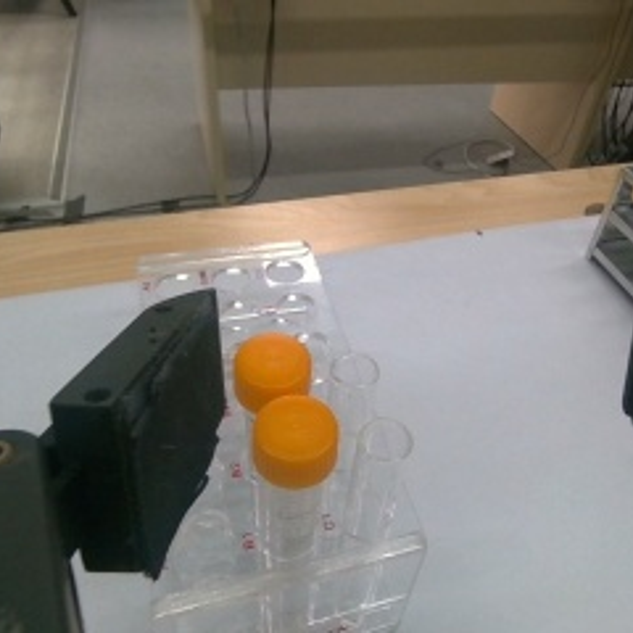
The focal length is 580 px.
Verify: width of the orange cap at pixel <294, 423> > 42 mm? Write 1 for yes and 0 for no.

0

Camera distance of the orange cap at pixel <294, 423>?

~138 mm

